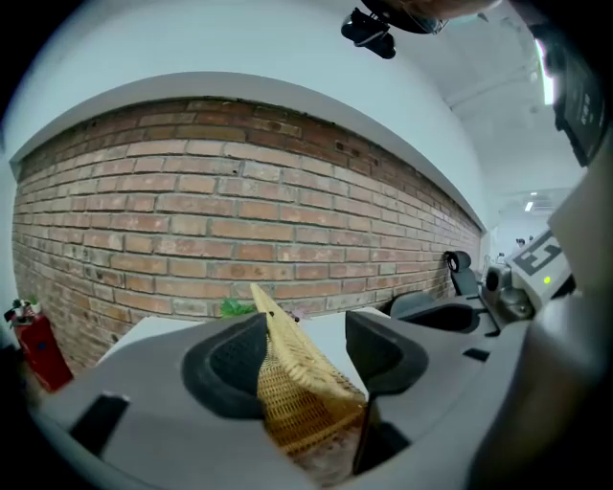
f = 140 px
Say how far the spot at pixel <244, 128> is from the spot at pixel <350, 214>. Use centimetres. 44.5 cm
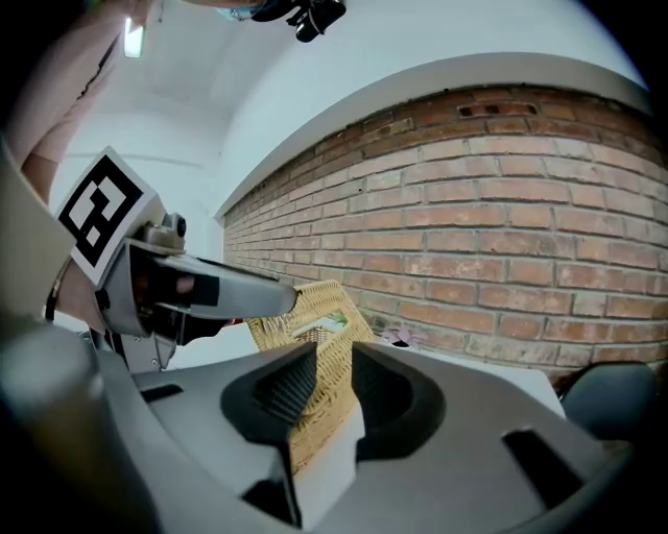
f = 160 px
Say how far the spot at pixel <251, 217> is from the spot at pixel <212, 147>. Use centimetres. 170.3 cm
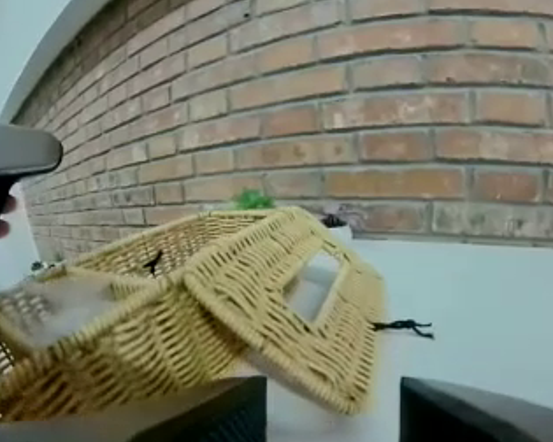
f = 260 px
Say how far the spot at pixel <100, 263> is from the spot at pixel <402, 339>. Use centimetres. 25.4 cm
